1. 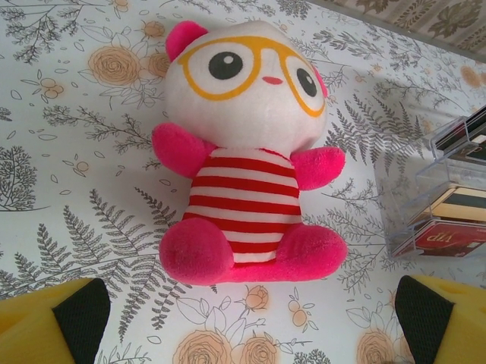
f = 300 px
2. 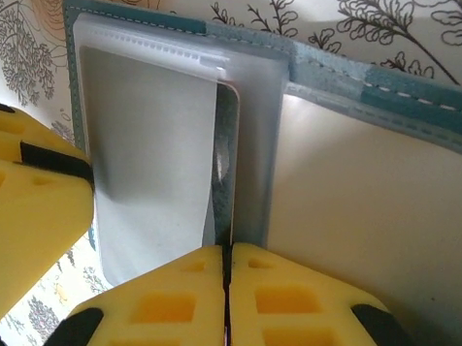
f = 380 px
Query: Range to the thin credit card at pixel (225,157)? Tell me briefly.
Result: Approximately 94 mm.
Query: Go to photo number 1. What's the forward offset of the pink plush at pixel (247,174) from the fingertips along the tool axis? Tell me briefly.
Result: Roughly 95 mm ahead of the tips.
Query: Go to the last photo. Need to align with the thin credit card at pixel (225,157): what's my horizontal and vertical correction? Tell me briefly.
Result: Jog 0 mm left and 23 mm up.
